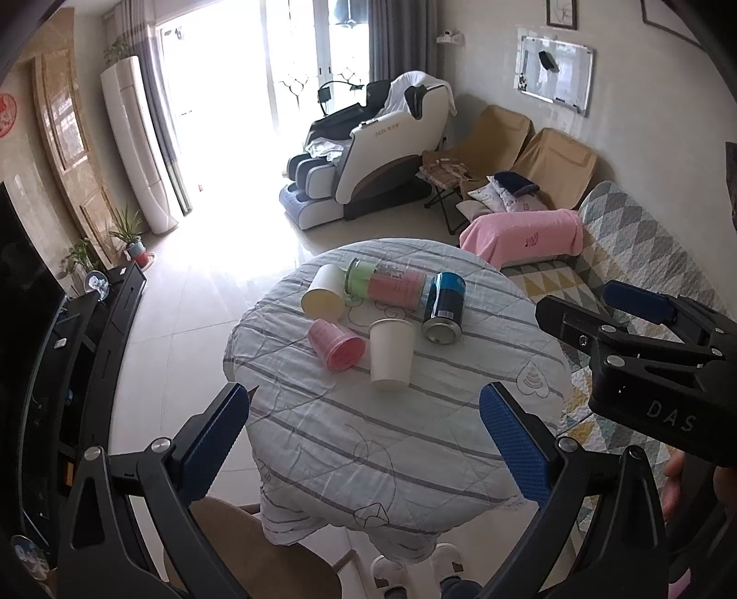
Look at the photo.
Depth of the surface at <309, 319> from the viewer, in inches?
19.0 inches.
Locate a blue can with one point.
<444, 306>
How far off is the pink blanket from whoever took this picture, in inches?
37.2 inches.
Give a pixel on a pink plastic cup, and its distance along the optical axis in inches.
<336, 346>, 14.7 inches
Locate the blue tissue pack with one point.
Can't see any blue tissue pack.
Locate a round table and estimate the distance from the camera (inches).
<414, 452>, 12.9 inches
